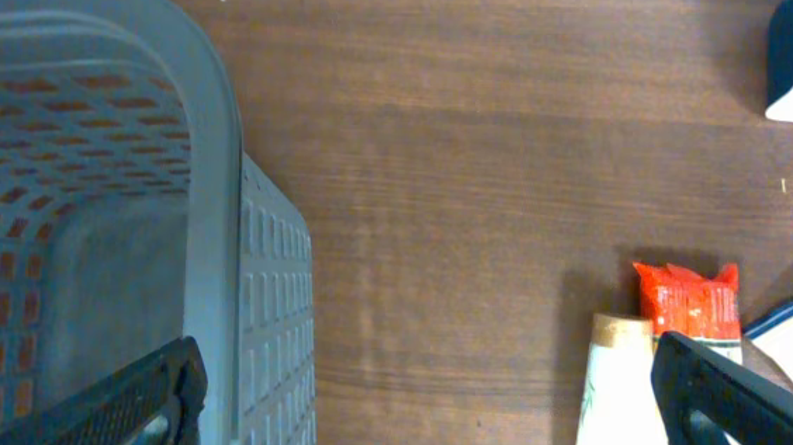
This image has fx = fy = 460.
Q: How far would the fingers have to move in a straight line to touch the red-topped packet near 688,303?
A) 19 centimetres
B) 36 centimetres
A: B
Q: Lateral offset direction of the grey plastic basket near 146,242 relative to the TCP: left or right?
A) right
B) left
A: B
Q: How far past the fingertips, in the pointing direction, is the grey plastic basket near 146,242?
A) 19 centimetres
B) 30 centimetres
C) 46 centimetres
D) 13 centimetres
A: B
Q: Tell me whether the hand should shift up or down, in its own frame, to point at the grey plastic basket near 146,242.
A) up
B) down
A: B
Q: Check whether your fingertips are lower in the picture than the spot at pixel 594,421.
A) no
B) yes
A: A
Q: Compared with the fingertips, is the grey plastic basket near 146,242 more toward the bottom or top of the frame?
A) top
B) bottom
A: A
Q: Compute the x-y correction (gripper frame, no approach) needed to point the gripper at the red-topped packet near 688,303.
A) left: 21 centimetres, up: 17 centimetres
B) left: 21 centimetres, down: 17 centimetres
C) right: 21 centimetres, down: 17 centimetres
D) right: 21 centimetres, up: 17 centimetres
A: C
